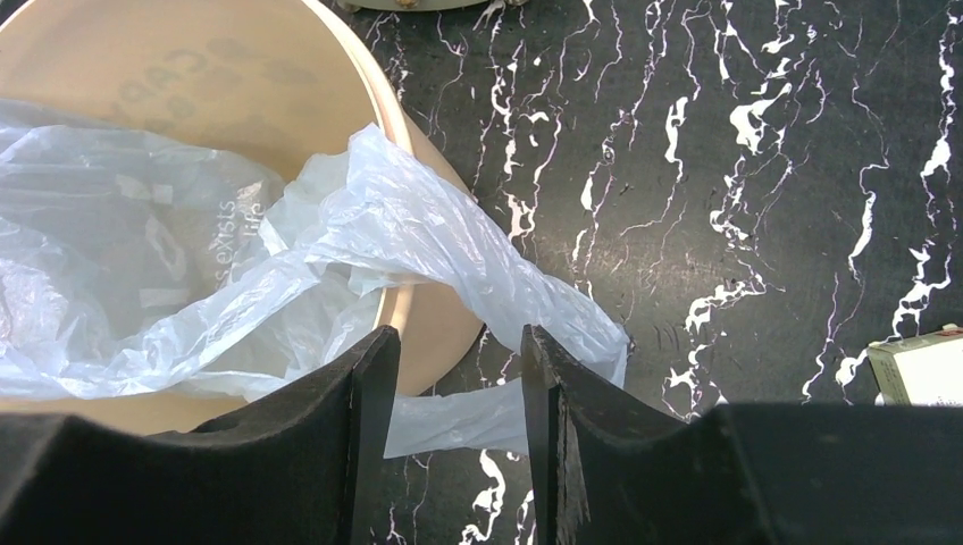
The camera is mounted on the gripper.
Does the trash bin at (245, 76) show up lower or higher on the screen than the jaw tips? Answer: In the image, the trash bin at (245, 76) appears higher than the jaw tips.
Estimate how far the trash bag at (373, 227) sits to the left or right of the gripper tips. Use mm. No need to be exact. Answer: It comes to 28 millimetres left.
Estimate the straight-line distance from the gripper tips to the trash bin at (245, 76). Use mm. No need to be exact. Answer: The gap is 237 millimetres.
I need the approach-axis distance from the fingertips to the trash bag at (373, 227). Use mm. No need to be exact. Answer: 36 millimetres from the fingertips.
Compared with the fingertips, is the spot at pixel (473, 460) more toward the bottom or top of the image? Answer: The spot at pixel (473, 460) is nearer the bottom of the image than the fingertips.
